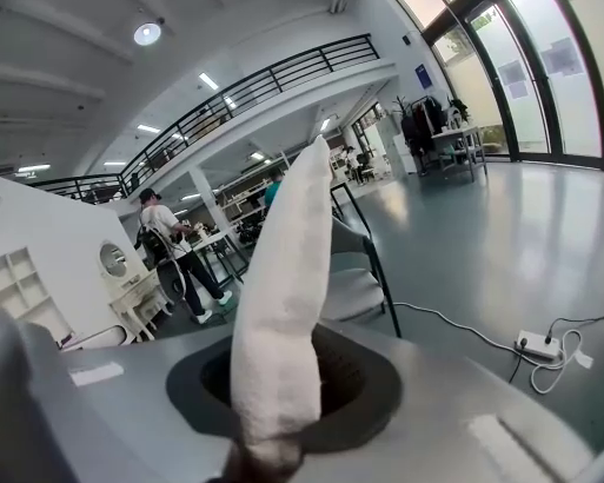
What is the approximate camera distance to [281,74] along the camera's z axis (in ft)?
10.02

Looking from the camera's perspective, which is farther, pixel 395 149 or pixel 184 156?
pixel 395 149

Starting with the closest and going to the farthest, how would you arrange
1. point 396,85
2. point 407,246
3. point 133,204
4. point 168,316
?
point 407,246
point 168,316
point 396,85
point 133,204

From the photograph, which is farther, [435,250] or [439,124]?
[439,124]

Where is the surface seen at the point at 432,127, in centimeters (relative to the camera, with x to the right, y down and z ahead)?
(252.2, -210.9, 259.0)

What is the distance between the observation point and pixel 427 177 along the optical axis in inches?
124.07

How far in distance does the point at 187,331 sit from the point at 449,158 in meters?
4.99

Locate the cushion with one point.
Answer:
(291, 273)

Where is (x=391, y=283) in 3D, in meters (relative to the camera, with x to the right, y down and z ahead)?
(0.704, 0.334, 1.321)

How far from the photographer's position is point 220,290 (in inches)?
85.65

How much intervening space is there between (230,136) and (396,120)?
13.137 ft

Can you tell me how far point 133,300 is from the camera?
6.062 feet

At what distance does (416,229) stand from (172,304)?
13.386 feet

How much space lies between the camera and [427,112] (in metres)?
2.51

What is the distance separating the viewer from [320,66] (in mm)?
2979

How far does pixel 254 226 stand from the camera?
4.01 m

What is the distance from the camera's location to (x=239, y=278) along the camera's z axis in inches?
106.49

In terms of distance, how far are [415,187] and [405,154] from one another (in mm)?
1412
